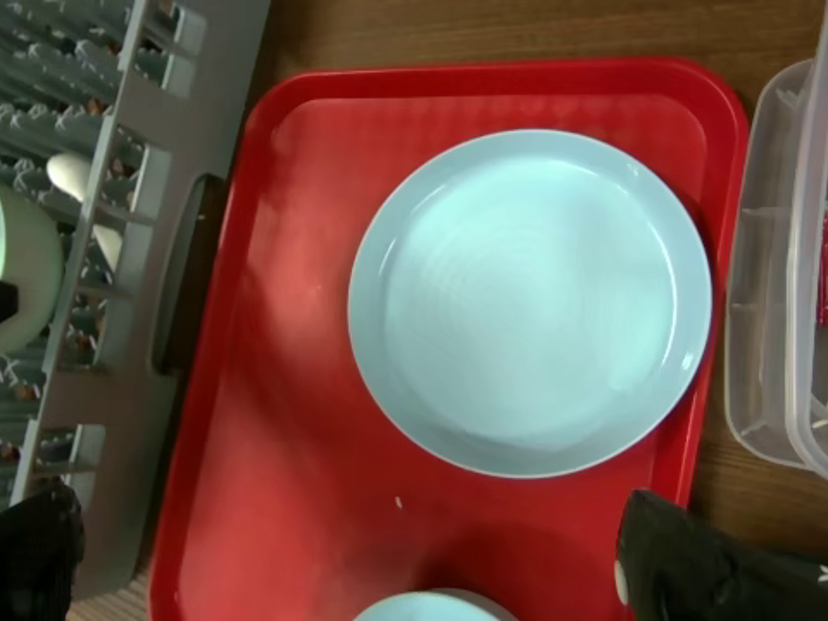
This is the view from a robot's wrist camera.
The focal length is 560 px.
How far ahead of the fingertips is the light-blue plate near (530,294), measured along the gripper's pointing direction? Roughly 211mm.
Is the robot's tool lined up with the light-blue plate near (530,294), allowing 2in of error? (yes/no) no
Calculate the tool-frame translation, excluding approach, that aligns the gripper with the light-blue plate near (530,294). Go 97mm right and 49mm down.
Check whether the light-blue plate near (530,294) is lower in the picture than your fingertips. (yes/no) No.
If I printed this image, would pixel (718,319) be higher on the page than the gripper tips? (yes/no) Yes.
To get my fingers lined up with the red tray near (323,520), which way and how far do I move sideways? Best guess: 18mm left.
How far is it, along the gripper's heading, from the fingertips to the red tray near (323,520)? That'd be 186mm.
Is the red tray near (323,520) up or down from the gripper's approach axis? Move down.
